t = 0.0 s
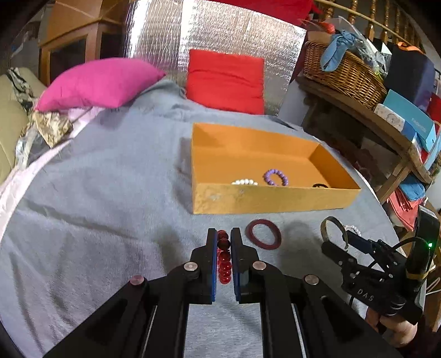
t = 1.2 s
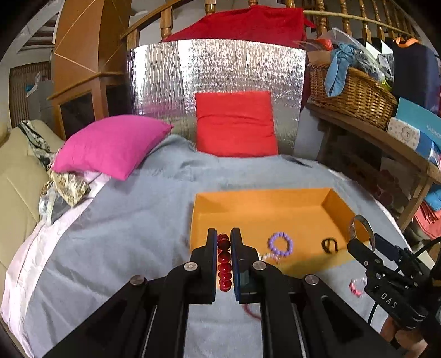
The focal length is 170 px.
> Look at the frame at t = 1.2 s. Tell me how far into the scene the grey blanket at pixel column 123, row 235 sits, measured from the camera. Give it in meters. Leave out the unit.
0.336
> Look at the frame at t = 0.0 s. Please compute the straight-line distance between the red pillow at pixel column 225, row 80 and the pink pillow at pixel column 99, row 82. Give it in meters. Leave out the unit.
0.593
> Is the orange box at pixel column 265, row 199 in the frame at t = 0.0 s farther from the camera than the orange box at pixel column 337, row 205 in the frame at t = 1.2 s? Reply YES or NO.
NO
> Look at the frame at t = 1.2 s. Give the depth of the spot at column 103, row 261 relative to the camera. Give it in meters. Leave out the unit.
0.266
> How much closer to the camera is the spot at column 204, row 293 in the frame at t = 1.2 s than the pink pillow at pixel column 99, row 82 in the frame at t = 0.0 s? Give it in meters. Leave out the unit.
0.250
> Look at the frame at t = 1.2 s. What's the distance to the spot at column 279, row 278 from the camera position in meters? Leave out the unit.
0.059
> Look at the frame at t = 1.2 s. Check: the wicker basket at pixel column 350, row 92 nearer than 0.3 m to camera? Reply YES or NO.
NO
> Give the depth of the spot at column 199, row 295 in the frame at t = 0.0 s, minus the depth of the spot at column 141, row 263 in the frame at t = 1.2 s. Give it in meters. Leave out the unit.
-0.221
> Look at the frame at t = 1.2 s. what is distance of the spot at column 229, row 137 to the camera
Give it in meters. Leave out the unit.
0.784
